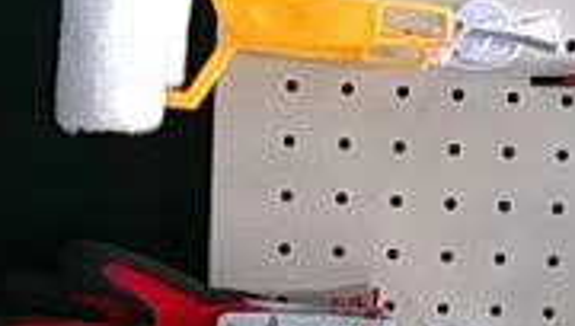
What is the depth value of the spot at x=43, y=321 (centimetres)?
~39.2 cm.

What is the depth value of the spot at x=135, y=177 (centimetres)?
~40.2 cm.

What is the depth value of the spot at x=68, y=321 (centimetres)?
~38.8 cm.

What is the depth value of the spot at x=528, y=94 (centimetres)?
~35.3 cm.

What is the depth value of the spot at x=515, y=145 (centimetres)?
~35.8 cm.

